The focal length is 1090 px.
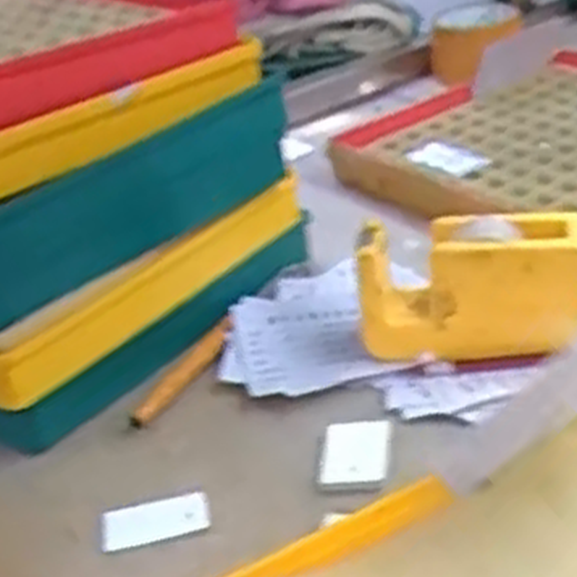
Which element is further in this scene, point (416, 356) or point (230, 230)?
point (230, 230)

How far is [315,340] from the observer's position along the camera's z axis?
0.667 metres

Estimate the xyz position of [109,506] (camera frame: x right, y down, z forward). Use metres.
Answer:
(-0.091, 0.111, 0.562)

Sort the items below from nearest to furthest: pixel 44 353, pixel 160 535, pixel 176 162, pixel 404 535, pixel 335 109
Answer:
pixel 404 535 < pixel 160 535 < pixel 44 353 < pixel 176 162 < pixel 335 109

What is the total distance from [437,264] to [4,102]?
251mm

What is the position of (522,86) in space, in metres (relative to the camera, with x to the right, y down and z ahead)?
(0.208, -0.180, 0.965)

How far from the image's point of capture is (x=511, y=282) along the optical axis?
0.607 meters

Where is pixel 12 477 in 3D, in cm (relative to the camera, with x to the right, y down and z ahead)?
(-14.6, 10.0, 58.9)

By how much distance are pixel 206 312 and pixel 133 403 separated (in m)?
0.087

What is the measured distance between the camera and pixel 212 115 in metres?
0.688

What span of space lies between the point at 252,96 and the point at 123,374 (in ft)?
0.651

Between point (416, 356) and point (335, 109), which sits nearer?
point (416, 356)

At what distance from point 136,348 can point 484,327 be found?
20.2 cm

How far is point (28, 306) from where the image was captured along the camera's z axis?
0.600 meters

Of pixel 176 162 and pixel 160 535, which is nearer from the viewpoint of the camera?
pixel 160 535

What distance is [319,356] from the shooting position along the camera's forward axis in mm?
651

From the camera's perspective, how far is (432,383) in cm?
61.6

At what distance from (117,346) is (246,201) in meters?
0.140

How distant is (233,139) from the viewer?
694 millimetres

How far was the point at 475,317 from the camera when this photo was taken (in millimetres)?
615

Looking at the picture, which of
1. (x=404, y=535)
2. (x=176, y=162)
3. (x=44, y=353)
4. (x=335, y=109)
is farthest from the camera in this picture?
(x=335, y=109)

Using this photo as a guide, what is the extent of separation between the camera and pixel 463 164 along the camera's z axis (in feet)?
2.799

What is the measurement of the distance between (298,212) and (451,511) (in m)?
0.344
